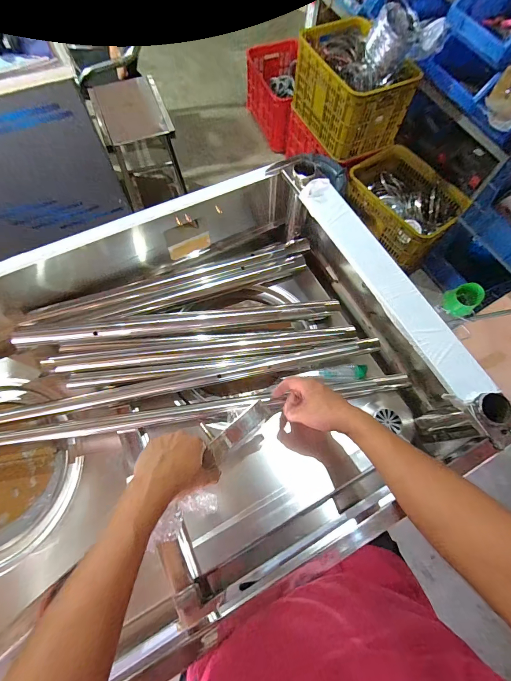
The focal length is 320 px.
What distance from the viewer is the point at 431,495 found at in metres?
0.370

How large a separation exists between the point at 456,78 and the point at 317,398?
154.0cm

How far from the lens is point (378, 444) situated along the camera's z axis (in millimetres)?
437

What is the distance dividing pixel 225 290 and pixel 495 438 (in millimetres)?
582

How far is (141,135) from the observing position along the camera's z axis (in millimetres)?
1292

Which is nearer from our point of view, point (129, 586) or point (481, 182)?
point (129, 586)

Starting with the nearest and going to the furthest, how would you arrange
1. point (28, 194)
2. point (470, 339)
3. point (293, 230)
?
point (293, 230) → point (28, 194) → point (470, 339)

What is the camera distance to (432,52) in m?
1.310

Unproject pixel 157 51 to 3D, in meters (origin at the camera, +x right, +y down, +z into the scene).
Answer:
(-0.597, -1.760, 1.948)

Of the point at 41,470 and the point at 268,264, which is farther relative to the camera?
the point at 268,264

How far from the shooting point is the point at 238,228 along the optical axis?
2.801 feet

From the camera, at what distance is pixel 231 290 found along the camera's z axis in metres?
0.772

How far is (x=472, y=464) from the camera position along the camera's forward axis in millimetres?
439

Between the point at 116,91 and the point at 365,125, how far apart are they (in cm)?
107.0

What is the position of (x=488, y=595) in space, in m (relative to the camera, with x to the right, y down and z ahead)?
(0.232, 0.254, 0.319)

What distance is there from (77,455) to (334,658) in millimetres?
559

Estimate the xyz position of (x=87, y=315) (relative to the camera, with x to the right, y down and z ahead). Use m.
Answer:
(-0.361, -0.053, 0.685)

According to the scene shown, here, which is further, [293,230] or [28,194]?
[28,194]

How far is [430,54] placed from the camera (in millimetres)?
1319

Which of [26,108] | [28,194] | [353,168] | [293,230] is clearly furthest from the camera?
[353,168]

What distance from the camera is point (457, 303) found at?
4.213 ft

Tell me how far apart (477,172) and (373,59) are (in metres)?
0.661

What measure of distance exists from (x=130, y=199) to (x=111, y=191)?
0.431 feet
